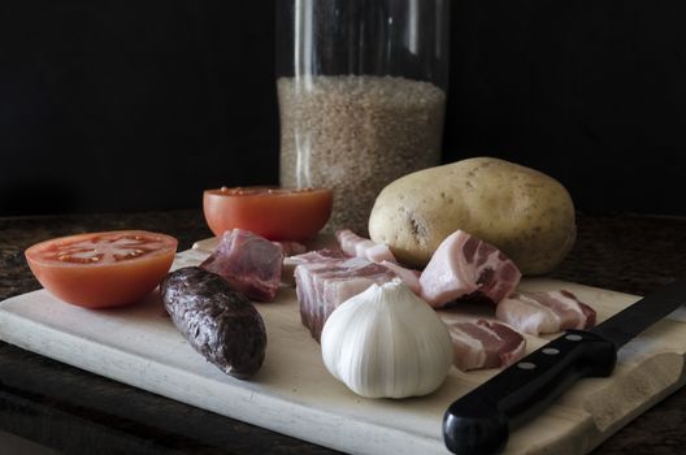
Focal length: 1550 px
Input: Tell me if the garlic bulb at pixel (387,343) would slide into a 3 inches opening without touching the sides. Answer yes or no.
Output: Yes
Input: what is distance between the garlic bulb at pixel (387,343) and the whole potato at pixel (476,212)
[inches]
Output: 8.3 inches
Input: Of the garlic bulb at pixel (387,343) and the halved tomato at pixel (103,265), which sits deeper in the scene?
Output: The halved tomato
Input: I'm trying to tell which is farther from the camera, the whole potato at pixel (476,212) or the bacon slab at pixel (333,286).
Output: The whole potato
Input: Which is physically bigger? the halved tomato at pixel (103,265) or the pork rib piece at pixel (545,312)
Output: The halved tomato
